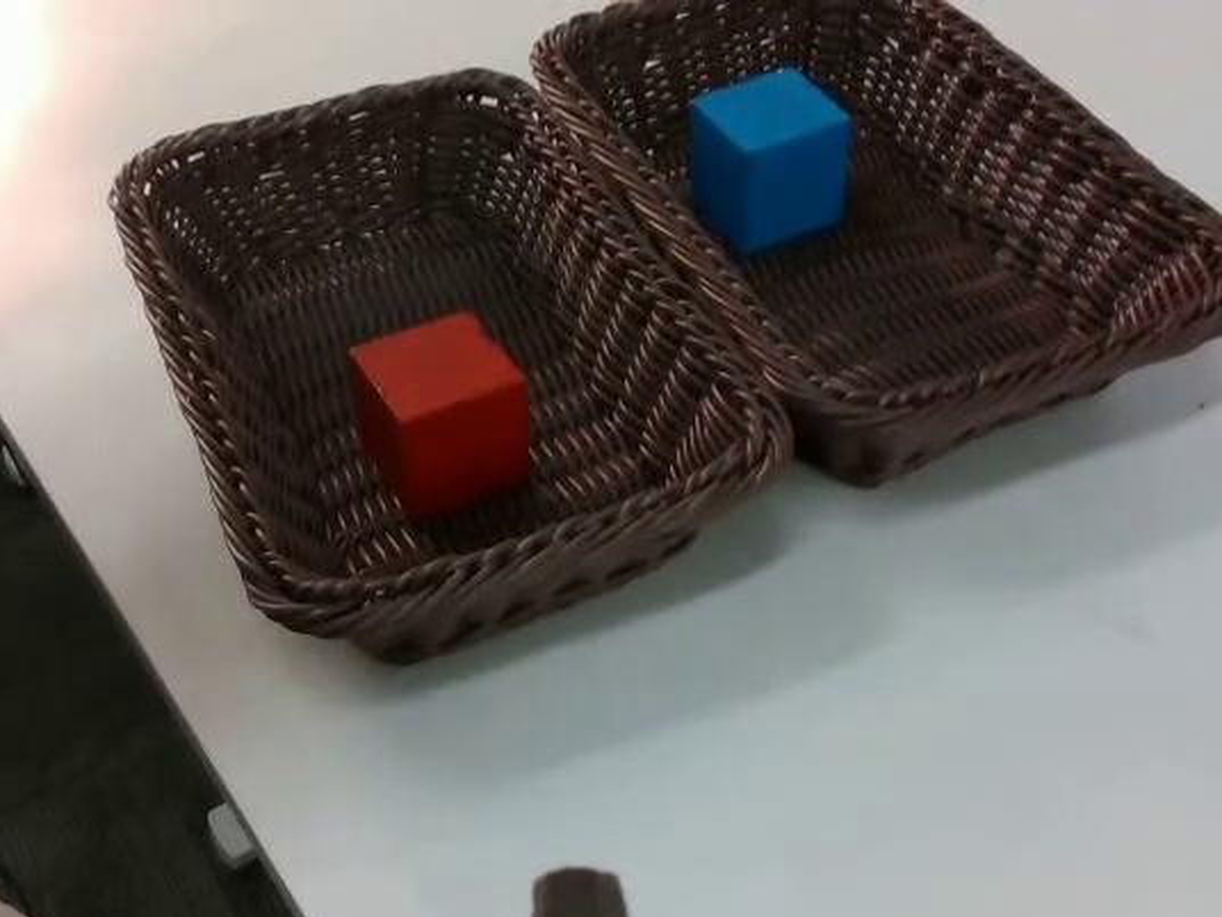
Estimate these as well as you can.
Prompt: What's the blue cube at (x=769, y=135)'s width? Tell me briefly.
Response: I'd say 2.8 inches.

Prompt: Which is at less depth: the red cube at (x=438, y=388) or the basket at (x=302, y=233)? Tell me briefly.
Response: The red cube sits closer.

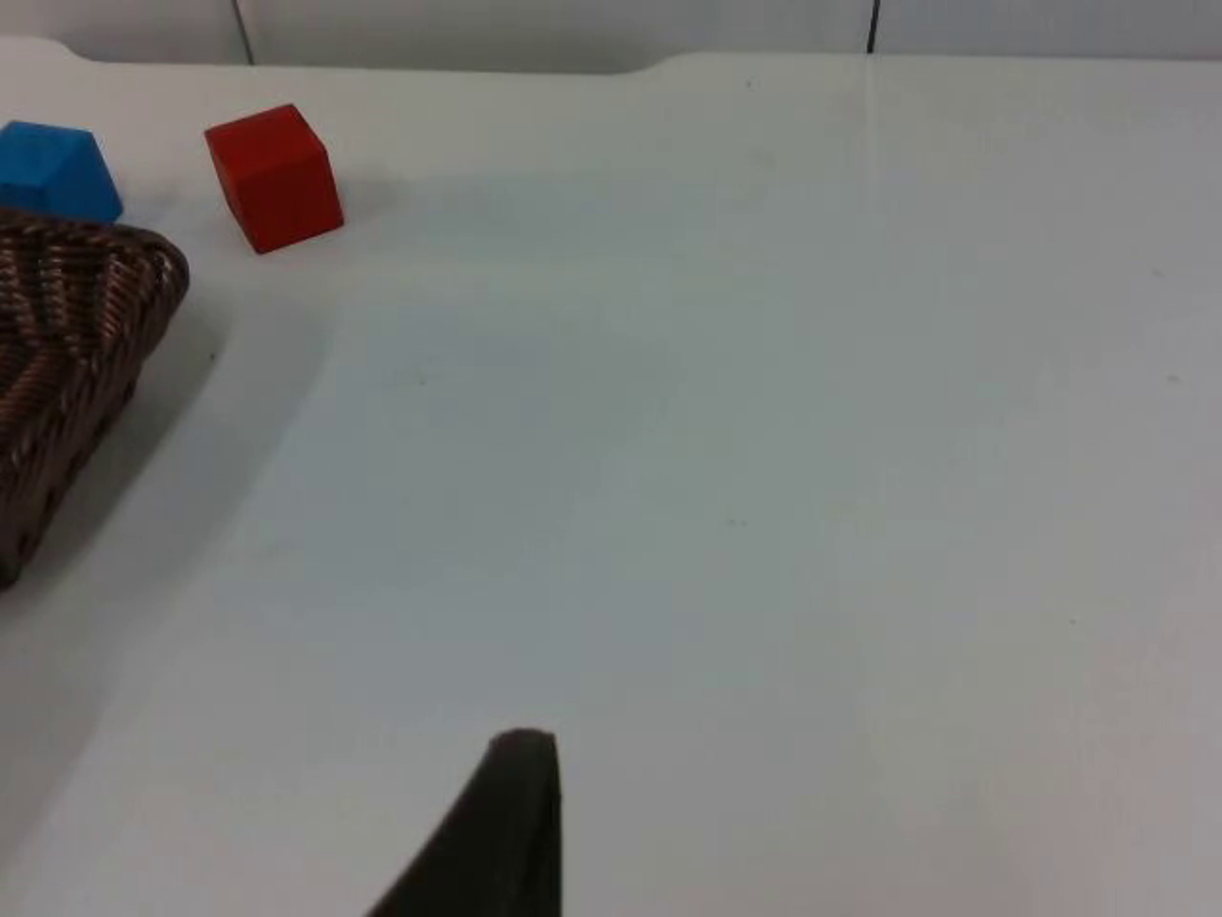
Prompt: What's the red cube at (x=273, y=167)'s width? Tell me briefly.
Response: I'd say 2.1 inches.

